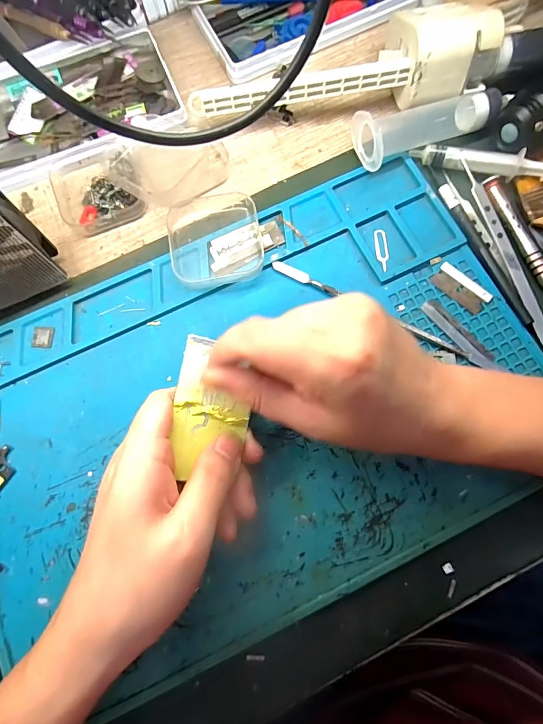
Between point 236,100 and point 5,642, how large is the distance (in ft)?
1.24

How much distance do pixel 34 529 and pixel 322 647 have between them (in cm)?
18.7

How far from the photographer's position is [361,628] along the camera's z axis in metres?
0.22

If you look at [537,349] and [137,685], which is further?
[537,349]

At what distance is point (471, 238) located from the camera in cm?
27.2

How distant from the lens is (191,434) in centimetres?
21.4

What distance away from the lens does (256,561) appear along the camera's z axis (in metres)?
0.23

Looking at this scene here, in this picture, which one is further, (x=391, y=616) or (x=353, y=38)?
(x=353, y=38)

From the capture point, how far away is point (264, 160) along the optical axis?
30.3 centimetres

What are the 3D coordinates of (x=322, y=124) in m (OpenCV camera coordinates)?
(0.041, -0.190, 0.307)

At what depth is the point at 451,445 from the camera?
19.2 centimetres

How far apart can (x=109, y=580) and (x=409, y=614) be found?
0.17 m

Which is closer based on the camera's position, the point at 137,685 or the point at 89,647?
the point at 89,647

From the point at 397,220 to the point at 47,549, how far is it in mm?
318

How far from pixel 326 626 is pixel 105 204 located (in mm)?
316

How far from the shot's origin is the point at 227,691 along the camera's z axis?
0.707 ft

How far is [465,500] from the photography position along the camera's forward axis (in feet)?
0.77

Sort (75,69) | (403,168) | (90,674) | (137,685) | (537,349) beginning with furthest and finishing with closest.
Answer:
(75,69) → (403,168) → (537,349) → (137,685) → (90,674)

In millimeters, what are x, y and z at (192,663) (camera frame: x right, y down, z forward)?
(-45, 170, 216)

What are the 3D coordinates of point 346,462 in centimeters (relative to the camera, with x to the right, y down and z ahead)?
(4.7, 6.3, 24.2)

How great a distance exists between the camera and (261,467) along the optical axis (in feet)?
0.80

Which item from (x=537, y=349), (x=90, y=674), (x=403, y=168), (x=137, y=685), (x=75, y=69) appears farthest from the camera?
(x=75, y=69)

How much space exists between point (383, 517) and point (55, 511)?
0.20 m
